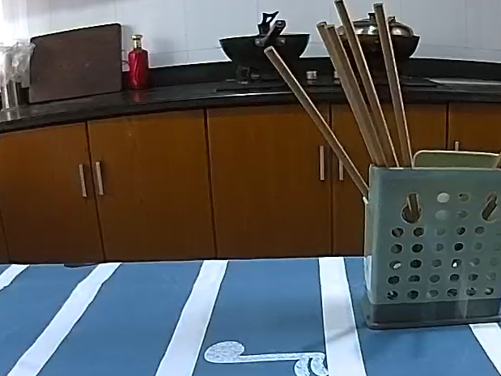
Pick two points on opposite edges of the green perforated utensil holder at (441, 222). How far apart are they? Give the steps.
Physical size ~ 15.5 cm
Opposite edges: (441, 324), (447, 151)
Size in the image = sqrt((447 - 441)**2 + (324 - 151)**2) = 173 px
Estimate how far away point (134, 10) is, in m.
1.808
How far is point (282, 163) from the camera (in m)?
1.524
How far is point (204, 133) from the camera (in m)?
1.471
